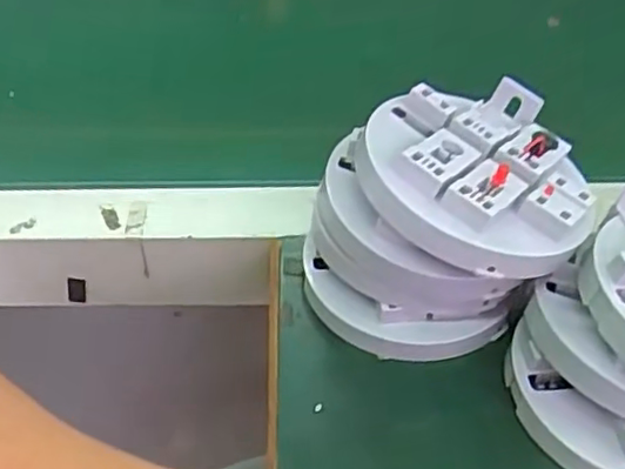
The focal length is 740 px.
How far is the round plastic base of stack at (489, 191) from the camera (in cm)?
32.6
